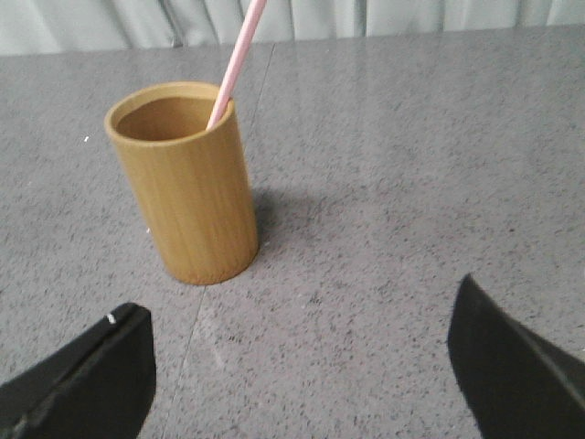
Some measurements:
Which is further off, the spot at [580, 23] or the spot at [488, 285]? the spot at [580, 23]
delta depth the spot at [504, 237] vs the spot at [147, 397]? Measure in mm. 243 millimeters
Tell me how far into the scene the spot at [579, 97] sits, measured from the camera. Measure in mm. 498 millimeters
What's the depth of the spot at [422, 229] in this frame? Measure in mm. 370 millimeters
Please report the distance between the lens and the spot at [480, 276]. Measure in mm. 329 millimeters
